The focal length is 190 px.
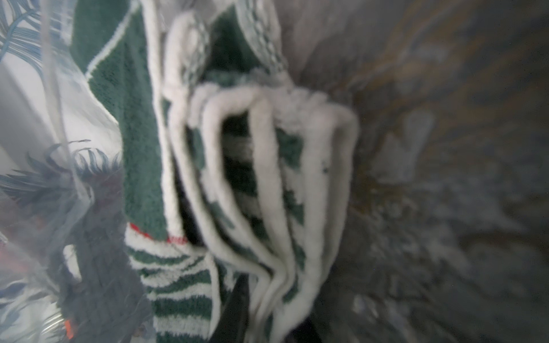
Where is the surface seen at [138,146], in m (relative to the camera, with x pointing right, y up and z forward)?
(-0.051, 0.008, 0.077)

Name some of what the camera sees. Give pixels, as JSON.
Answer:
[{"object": "folded green-and-white striped towel", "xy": [268, 177]}]

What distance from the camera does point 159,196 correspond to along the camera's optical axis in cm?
7.6

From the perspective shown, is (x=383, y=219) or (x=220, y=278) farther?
(x=220, y=278)

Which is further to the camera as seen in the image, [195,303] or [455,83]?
[195,303]

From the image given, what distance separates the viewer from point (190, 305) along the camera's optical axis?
0.323ft

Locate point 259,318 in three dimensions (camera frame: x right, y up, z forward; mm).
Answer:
(-3, -54, 74)

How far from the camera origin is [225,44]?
0.06 meters

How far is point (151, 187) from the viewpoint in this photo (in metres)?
0.08

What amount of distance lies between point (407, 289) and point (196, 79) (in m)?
0.08

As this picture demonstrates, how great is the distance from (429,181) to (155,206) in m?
0.09

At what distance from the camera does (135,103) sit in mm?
74

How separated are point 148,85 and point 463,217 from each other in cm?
9.3

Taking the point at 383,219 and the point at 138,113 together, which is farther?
the point at 138,113

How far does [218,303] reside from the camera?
9.3 cm

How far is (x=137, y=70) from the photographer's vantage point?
2.71 inches

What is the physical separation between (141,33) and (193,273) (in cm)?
9.3

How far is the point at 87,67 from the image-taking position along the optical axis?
0.308ft
